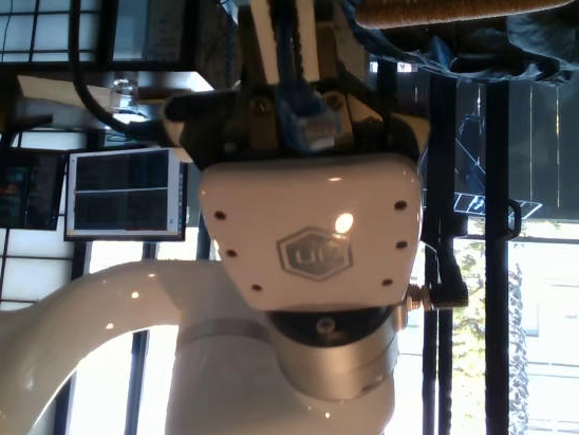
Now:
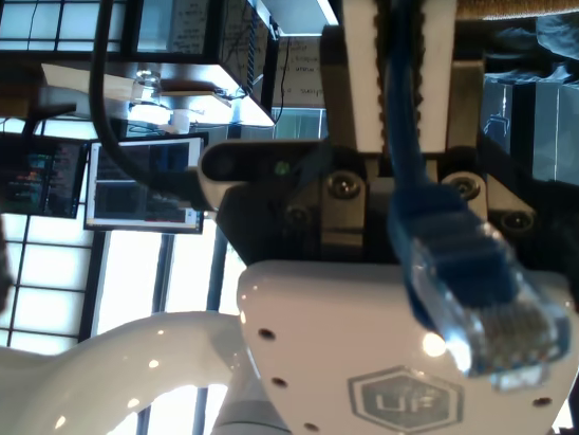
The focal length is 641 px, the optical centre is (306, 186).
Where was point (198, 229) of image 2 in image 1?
[180, 236]
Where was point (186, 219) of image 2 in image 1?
[168, 226]
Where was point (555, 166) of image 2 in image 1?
[530, 163]
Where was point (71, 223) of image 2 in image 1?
[51, 235]
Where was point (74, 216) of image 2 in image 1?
[54, 228]
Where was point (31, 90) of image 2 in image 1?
[6, 103]
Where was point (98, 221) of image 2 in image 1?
[79, 232]
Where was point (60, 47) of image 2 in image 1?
[35, 58]
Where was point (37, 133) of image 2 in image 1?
[14, 146]
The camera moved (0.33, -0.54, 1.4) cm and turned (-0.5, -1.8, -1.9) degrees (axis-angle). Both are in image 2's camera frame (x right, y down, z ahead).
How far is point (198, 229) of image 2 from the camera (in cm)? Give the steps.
In image 1: (180, 236)
Lens distortion: small
With the camera's turn undone = (180, 236) rotated by (0.5, 1.8, 1.9) degrees = (199, 226)
Disparity in y = 226 − 229 = -3 px, too small to triangulate
Depth by eye ≈ 211.2 cm
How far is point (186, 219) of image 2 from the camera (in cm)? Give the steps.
In image 1: (168, 226)
Lens distortion: small
With the camera's turn undone = (168, 226) rotated by (0.5, 1.8, 1.9) degrees = (188, 216)
Disparity in y = 216 − 219 = -3 px, too small to triangulate
Depth by eye ≈ 212.2 cm
